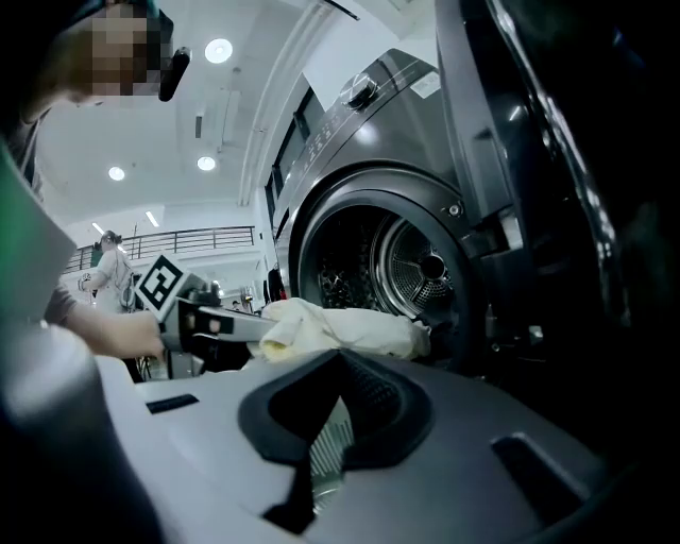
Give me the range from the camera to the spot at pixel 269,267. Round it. 424 cm from the camera.
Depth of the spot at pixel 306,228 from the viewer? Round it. That's 37 cm.
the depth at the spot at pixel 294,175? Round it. Approximately 35 cm.
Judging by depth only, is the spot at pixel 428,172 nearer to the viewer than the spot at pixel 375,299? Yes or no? yes
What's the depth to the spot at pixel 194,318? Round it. Maybe 14 cm.
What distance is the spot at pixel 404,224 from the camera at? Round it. Its depth is about 65 cm.
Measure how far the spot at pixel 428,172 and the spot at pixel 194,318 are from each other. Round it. I'd say 30 cm.
